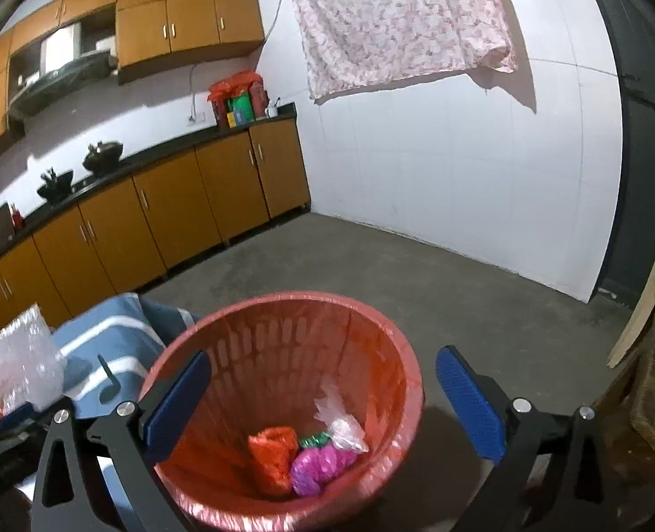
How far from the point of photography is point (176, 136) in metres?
1.718

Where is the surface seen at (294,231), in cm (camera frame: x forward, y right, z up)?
(184.2, -22.6, 23.9)

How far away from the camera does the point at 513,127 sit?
2.486 ft

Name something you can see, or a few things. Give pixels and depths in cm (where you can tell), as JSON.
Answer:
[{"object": "white wall", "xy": [457, 185], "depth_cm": 109.6}, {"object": "wooden board", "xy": [650, 290]}, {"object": "pink bag", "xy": [321, 465], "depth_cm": 30.1}, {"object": "red bin", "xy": [395, 351], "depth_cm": 24.3}, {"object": "orange bag", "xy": [272, 457], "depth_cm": 30.1}, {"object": "pink patterned cloth", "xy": [404, 31]}]

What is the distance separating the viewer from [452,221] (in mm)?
1205

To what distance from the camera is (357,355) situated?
1.065 ft

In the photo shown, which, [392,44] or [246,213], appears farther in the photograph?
[246,213]

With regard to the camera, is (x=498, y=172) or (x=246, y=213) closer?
(x=498, y=172)

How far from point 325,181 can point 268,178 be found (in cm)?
39.7

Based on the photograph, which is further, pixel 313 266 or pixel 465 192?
pixel 313 266

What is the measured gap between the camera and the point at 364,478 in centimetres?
13.7

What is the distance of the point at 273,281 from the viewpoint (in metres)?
1.344

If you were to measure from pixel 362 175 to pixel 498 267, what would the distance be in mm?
914

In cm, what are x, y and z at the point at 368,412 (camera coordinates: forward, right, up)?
(32.7, 5.6, -19.8)

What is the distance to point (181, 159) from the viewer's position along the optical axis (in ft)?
4.478

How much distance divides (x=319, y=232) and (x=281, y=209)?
388mm

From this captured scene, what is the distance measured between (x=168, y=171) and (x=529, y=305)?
1950 mm

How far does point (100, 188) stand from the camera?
42.93 inches
